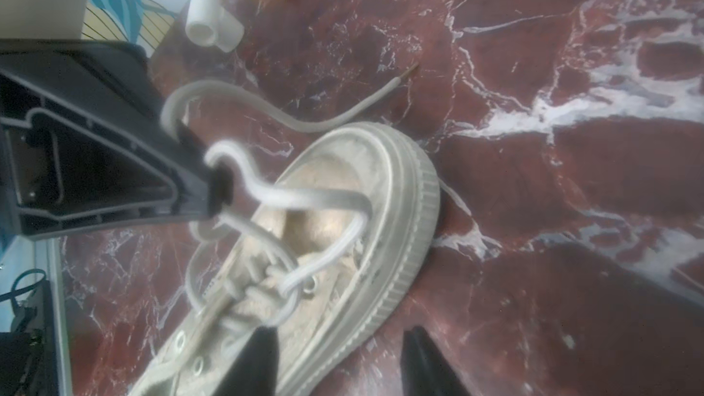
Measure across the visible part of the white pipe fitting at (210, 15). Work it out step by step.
Real span ≈ 5.7 cm
Edges: (188, 10), (240, 23)
Apparent span = sqrt((240 - 188)^2 + (23 - 10)^2) = 54 px
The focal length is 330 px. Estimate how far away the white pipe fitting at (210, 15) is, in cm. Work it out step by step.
Distance from the camera = focal length * real span / apparent span = 330 * 5.7 / 54 = 34.8 cm
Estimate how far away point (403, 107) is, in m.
0.227
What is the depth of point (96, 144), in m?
0.130
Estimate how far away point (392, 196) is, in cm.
15.6
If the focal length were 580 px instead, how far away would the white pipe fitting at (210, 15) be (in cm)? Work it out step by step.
Distance from the camera = focal length * real span / apparent span = 580 * 5.7 / 54 = 61.2 cm
